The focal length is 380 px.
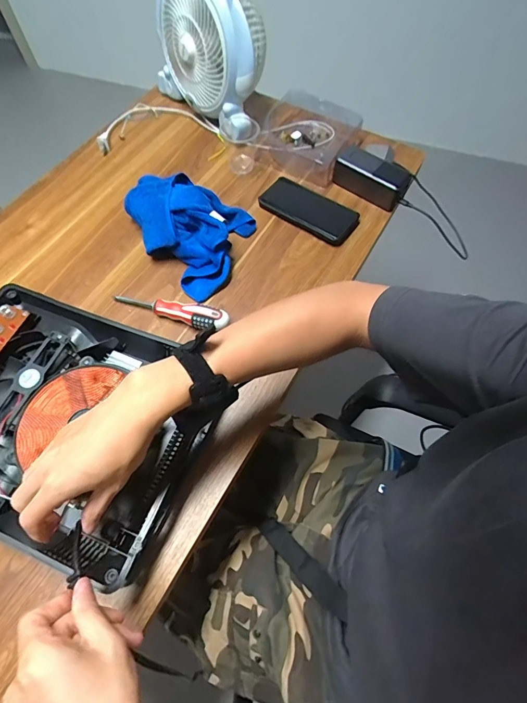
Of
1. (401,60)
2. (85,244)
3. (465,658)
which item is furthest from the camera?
(85,244)

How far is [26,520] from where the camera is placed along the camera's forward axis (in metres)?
0.320

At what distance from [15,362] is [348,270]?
509mm

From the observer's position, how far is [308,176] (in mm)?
732

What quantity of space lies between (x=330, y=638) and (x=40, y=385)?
50.1 cm

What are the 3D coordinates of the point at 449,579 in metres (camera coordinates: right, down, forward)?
(0.142, 0.173, 0.291)

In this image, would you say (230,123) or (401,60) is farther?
(230,123)

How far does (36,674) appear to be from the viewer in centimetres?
25.4

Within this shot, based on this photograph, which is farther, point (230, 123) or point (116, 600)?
point (230, 123)

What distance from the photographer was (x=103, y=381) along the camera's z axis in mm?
473

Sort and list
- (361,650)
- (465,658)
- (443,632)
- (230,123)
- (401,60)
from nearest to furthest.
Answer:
(465,658), (443,632), (361,650), (401,60), (230,123)

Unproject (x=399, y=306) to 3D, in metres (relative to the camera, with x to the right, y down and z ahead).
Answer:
(0.124, -0.041, 0.348)

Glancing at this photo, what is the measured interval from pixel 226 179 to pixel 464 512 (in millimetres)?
661

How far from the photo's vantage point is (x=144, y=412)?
1.067 feet

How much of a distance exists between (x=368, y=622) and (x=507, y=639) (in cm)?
20.1

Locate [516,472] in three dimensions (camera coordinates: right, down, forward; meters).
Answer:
(0.178, 0.085, 0.268)

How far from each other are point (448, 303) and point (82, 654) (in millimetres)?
389

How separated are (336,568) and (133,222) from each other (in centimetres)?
63.6

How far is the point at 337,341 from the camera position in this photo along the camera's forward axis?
1.263 feet

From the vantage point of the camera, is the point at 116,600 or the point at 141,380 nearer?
the point at 141,380

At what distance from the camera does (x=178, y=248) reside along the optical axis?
61.1cm

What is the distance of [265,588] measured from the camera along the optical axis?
0.559m

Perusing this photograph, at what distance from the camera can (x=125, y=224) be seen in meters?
0.662
